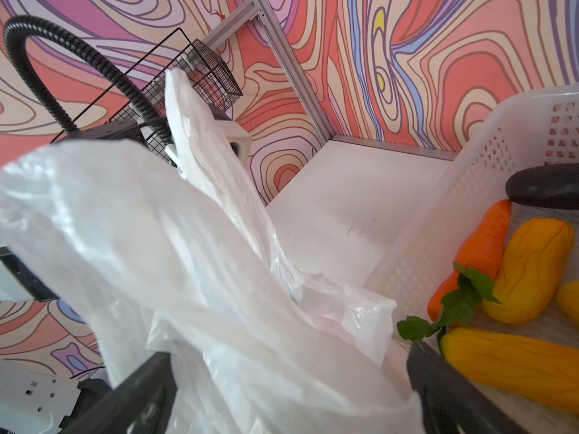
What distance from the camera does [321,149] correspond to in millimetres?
740

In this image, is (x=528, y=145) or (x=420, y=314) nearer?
(x=420, y=314)

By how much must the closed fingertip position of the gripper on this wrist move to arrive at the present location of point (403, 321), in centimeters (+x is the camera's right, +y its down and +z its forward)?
(12.7, 6.0, 17.6)

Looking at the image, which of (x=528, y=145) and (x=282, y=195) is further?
(x=282, y=195)

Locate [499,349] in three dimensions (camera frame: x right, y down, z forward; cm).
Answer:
(18.9, 11.1, 21.4)

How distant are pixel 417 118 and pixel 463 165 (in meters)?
0.241

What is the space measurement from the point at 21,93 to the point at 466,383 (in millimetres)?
757

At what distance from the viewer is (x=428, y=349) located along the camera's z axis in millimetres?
85

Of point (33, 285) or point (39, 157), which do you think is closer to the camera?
point (39, 157)

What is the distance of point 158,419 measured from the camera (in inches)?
3.13

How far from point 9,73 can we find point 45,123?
0.089m

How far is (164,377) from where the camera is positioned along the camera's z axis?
0.265 ft

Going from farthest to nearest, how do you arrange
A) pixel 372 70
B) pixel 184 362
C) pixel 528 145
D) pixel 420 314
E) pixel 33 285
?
pixel 372 70, pixel 528 145, pixel 420 314, pixel 33 285, pixel 184 362

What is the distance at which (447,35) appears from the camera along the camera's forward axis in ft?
1.157

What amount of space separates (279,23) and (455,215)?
614 mm

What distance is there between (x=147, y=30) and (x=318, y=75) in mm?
402

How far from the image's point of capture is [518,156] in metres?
0.322

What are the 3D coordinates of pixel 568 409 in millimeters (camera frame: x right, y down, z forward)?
(219, 141, 186)

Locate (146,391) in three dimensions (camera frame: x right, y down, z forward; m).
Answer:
(-0.041, 0.047, 0.072)

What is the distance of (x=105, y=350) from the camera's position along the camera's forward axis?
0.094 meters

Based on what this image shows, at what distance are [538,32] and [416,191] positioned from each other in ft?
0.768

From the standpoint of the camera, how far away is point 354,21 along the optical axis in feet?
1.501

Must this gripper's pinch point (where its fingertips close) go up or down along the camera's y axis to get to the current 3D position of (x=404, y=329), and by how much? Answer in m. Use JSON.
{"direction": "down", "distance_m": 0.067}

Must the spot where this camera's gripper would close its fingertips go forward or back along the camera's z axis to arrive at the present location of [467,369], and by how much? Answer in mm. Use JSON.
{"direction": "forward", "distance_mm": 131}

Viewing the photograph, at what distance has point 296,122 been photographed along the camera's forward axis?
0.754 metres

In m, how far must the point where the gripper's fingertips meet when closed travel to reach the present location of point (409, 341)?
0.218

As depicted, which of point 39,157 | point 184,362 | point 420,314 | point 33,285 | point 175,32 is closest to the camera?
point 39,157
